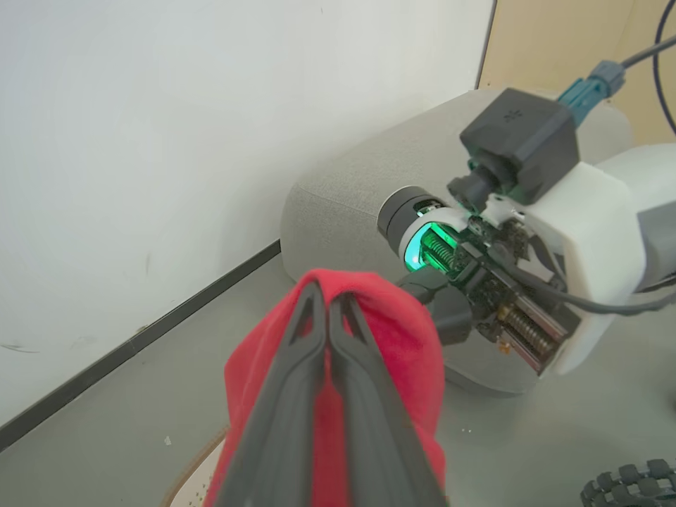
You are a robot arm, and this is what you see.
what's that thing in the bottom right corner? it's a dark, curved object with chunky bumps along it, a bit like a knobbly tyre.
Need depth of pixel column 616, row 124 from the camera. Answer in a sentence. The estimated depth of pixel column 616, row 124 from the camera is 0.984 m.
Looking at this photo, what's the depth of the seat located at column 361, row 184? Answer in a sentence. Looking through the camera, the seat located at column 361, row 184 is about 0.626 m away.
camera to pixel column 584, row 439 distance pls
Answer in a sentence. The estimated depth of pixel column 584, row 439 from the camera is 0.611 m.
If you measured from the camera, how much farther would pixel column 605, row 143 be than the point located at column 671, row 482? Answer in a sentence. Relative to the camera, pixel column 605, row 143 is deeper than the point located at column 671, row 482 by 0.475 m.
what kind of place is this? indoors, by a white wall
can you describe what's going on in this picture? a gripper is holding up a piece of red cloth in the foreground. to the right there's another robot arm with a black camera-like box, exposed mechanical parts and a green glow. behind them are a rounded grey piece of furniture, a white wall and a grey floor.
